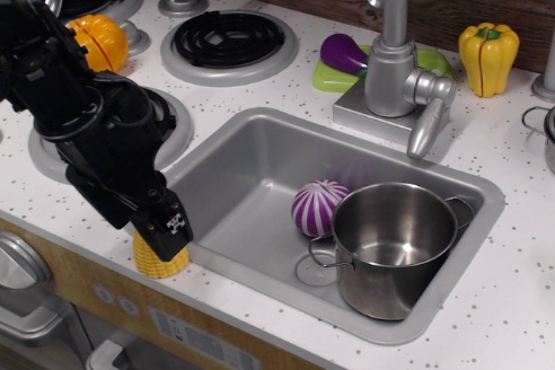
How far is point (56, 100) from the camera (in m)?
0.358
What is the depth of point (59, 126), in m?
0.368
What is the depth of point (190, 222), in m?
0.433
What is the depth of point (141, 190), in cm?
39.3
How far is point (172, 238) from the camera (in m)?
0.436
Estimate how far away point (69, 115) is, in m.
0.366
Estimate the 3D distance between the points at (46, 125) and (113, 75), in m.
0.049
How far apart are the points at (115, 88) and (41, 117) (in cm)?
4.3
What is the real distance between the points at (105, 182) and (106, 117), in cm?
3.9
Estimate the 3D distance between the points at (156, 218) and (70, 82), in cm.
9.0
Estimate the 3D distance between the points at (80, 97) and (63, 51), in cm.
2.6
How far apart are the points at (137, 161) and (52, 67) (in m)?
0.078
